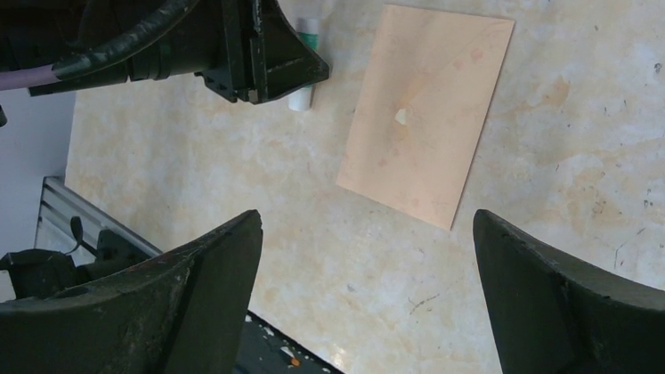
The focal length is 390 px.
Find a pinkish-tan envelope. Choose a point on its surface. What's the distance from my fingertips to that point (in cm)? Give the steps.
Where the fingertips would meet: pixel (367, 216), depth ~ 14.9 cm
Pinkish-tan envelope: pixel (439, 49), depth ~ 30.2 cm
Ahead = object depth - fingertip depth = 30.2 - 14.9 = 15.3 cm
Right of the fingertips ~ 5.2 cm
Down from the fingertips ~ -10.9 cm
Distance = sqrt(ahead**2 + right**2 + down**2) = sqrt(15.3**2 + 5.2**2 + (-10.9)**2) = 19.5 cm
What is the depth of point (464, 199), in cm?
29.3
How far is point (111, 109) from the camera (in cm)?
54.5
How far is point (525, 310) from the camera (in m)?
0.10
